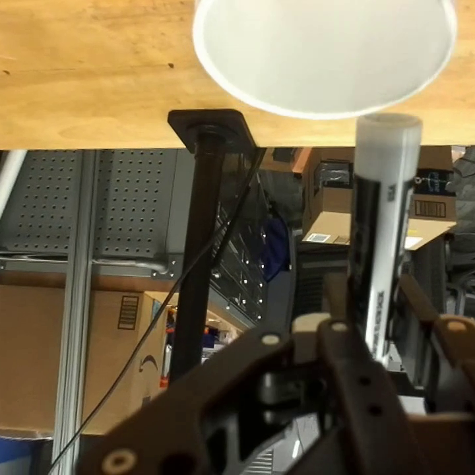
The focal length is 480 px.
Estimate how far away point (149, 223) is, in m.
1.154
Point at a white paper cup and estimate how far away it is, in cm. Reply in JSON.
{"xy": [324, 60], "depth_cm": 20.6}
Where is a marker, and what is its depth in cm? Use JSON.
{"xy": [383, 172], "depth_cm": 12.8}
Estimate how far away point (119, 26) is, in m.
0.365
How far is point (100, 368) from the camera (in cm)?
108.1
